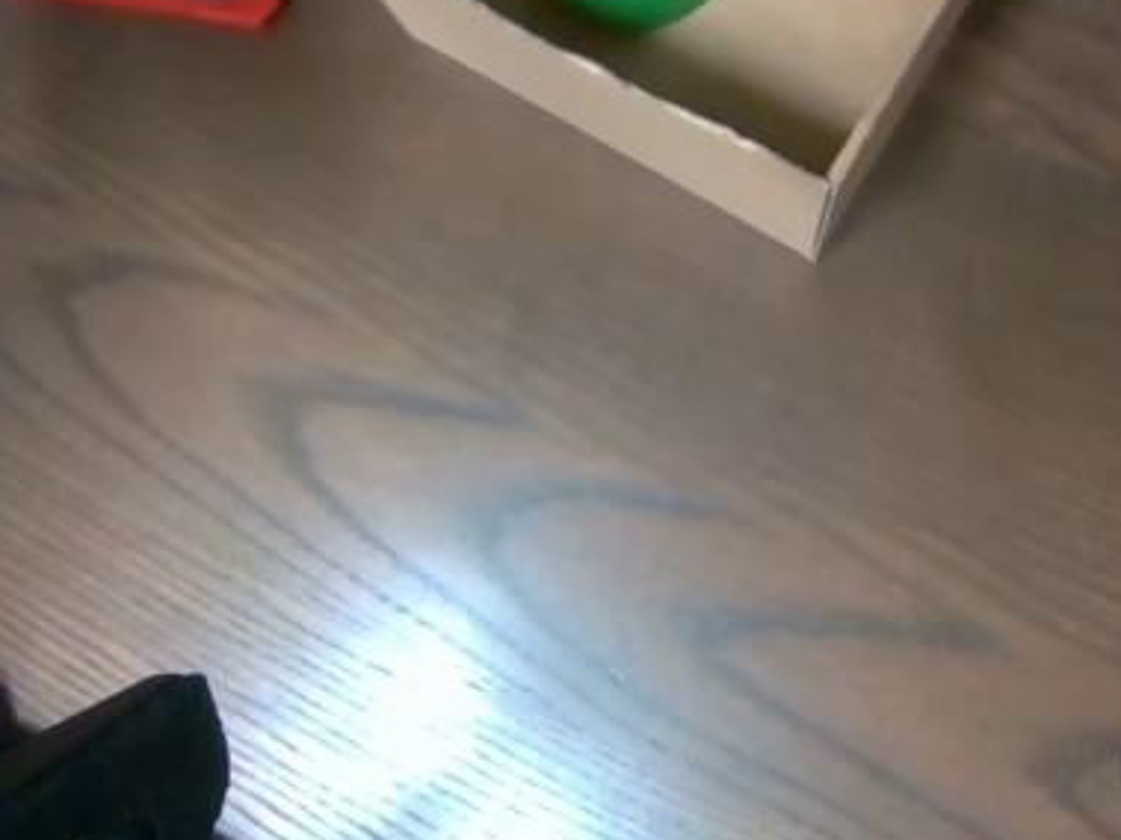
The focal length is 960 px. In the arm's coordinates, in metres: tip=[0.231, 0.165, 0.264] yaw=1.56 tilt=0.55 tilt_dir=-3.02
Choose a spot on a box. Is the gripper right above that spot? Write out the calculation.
Box: at (749, 99)
Spot straight below the gripper: (732, 566)
Error right in the image: about 0.008 m
Error up in the image: about 0.183 m
Image right, in the arm's axes = (cos(yaw), sin(yaw)) = (cos(1.56), sin(1.56)) = (0.011, 1.000)
Image up, in the arm's axes = (-sin(yaw), cos(yaw)) = (-1.000, 0.011)
Move = error right * image right + error up * image up = 0.008 * (0.011, 1.000) + 0.183 * (-1.000, 0.011) = (-0.183, 0.010) m
Goal = tip + move = (0.231, 0.165) + (-0.183, 0.010) = (0.048, 0.175) m
Length of the move = sqrt((-0.183)^2 + 0.010^2) = 0.183 m
Lined up (within 0.02 m)? 0.183 >= 0.02, so no
